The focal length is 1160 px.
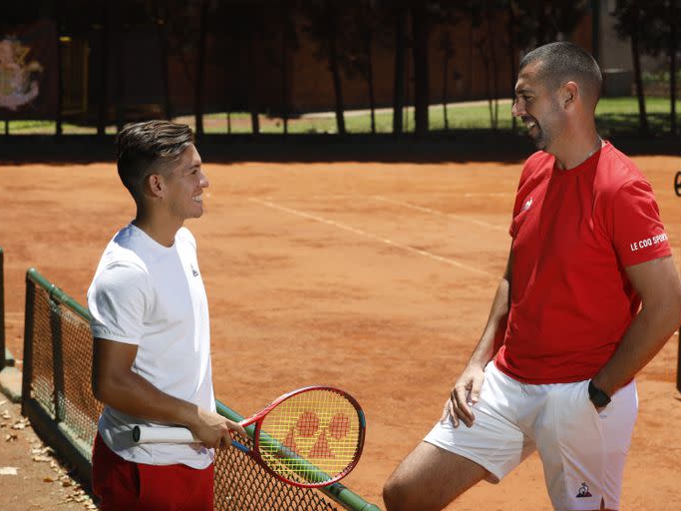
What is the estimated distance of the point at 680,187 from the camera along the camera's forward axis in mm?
9921

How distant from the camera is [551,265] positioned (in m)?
4.40

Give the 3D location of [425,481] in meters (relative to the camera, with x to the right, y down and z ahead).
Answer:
(0.34, 0.90, 4.63)

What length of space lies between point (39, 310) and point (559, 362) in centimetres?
480

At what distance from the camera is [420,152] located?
31697 millimetres

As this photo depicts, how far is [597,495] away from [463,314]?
8355 millimetres

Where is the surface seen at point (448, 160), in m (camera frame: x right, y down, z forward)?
(2.79, -2.47, 30.10)

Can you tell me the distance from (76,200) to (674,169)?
14498mm

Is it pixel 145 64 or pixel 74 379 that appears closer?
pixel 74 379

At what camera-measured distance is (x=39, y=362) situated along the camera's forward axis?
8405 mm

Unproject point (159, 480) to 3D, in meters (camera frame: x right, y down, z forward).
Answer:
(-0.61, 0.76, 3.91)

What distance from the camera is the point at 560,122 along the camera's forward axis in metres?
4.42

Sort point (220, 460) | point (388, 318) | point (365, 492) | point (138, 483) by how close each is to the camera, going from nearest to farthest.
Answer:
point (138, 483)
point (220, 460)
point (365, 492)
point (388, 318)

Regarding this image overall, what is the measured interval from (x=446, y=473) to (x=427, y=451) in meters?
0.12

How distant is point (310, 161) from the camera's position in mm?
29643

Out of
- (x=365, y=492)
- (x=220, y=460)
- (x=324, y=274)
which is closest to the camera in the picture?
(x=220, y=460)

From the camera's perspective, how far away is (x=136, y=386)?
12.2 ft

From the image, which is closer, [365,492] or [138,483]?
[138,483]

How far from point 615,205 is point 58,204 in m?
18.1

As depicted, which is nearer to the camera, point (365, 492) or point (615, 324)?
point (615, 324)

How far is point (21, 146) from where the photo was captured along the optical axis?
3076 centimetres

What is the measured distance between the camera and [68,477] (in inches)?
296

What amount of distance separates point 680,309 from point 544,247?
0.57 m
